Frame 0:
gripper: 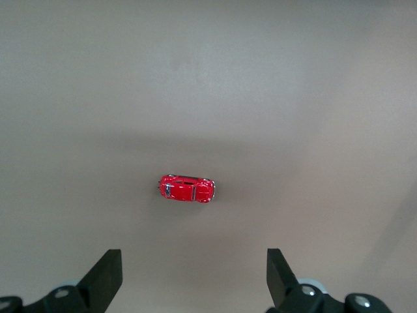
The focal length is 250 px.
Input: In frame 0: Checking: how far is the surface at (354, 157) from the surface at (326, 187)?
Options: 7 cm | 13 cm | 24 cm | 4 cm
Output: 7 cm
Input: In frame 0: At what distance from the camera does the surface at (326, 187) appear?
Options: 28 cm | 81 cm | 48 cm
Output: 48 cm
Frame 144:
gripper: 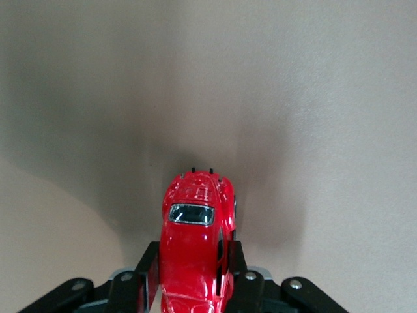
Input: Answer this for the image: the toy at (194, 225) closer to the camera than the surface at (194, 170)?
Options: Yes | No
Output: Yes
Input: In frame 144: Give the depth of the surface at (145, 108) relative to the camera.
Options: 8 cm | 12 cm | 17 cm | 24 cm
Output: 17 cm
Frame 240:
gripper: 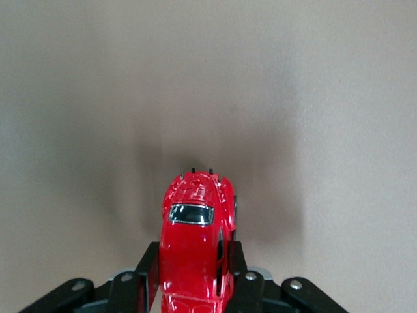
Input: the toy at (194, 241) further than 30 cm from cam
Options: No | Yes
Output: No
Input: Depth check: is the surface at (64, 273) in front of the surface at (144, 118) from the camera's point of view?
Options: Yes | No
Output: No
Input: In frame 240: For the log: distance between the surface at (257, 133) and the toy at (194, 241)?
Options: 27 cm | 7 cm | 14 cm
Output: 7 cm
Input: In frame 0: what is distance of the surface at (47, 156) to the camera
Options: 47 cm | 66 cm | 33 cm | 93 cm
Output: 47 cm
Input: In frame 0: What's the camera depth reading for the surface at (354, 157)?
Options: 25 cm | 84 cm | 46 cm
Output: 46 cm
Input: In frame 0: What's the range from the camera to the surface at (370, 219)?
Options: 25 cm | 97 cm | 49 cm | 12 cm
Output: 49 cm
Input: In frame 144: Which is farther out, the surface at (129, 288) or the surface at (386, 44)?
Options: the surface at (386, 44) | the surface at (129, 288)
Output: the surface at (386, 44)
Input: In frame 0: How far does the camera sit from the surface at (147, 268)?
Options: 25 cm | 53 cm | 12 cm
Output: 53 cm
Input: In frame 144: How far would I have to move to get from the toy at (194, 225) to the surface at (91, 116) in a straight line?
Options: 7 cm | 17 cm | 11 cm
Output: 11 cm
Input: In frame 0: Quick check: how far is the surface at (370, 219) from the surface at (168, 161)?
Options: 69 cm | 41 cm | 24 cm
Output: 41 cm
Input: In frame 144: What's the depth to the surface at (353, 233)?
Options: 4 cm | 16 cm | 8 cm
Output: 16 cm
